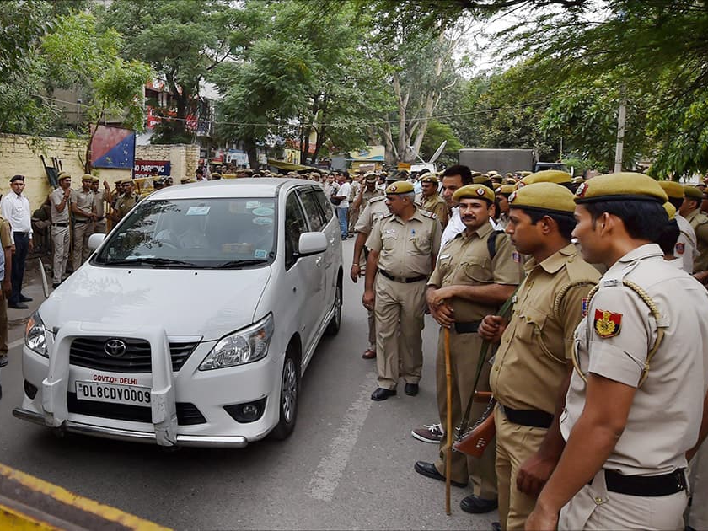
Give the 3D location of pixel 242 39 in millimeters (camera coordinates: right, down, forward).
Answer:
(-5454, -11038, 25681)

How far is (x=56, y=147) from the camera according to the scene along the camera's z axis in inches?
419

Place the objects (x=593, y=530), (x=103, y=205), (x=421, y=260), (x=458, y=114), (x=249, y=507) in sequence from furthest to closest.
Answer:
(x=458, y=114), (x=103, y=205), (x=421, y=260), (x=249, y=507), (x=593, y=530)

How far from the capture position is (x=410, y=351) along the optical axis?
175 inches

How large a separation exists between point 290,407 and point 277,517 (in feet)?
3.00

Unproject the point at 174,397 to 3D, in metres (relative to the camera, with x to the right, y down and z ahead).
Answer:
(-1.00, 0.74, 2.93)

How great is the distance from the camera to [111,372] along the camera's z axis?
2.96 meters

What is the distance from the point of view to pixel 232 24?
26603mm

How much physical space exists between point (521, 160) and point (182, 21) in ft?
59.7

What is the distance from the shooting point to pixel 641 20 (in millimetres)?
2994

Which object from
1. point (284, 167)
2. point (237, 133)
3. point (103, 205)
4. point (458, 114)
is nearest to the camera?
point (103, 205)

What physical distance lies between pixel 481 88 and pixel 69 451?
4478 mm

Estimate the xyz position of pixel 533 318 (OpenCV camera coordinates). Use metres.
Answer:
(0.72, 0.21, 2.15)

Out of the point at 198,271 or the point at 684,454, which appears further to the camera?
the point at 198,271

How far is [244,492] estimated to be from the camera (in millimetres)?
3041

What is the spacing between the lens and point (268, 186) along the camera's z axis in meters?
4.68

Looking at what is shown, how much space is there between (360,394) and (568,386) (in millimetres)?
2848

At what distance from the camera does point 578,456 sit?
149 cm

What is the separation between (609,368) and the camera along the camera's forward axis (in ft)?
4.72

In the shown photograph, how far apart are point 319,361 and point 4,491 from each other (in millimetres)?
3802

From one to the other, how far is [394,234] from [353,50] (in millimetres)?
21447

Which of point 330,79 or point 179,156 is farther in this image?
point 330,79
